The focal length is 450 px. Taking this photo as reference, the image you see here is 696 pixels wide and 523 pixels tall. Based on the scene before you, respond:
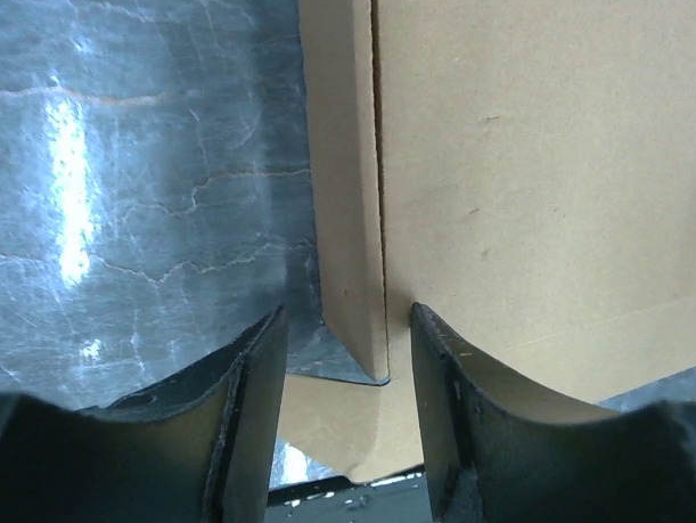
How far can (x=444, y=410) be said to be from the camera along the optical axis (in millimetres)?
95

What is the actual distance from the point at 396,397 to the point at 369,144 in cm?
9.1

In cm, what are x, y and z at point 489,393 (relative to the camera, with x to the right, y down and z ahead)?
(2.5, 2.3, 7.7)

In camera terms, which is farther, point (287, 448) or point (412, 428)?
point (287, 448)

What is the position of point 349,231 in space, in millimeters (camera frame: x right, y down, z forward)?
(0, -10, 149)

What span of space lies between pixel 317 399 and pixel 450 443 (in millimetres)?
136

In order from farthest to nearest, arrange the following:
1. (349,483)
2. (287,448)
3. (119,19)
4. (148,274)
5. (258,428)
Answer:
(349,483) > (287,448) > (148,274) > (119,19) > (258,428)

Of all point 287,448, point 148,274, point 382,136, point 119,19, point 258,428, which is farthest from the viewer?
point 287,448

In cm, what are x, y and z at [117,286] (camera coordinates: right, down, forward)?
(-8.9, 1.0, 17.2)

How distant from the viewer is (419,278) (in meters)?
0.147

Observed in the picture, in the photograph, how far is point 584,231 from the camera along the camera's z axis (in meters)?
0.170

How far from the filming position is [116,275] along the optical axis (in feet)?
0.561

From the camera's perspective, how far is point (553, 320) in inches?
7.03

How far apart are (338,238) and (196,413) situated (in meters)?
0.100

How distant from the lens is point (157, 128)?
0.162 meters

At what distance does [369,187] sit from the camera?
0.131 meters

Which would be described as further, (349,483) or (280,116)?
(349,483)

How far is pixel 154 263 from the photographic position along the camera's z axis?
0.175 meters

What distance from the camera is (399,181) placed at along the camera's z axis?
0.133 m

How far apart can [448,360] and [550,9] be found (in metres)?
0.115

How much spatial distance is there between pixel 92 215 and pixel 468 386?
0.146 metres

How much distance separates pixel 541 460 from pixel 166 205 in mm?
157
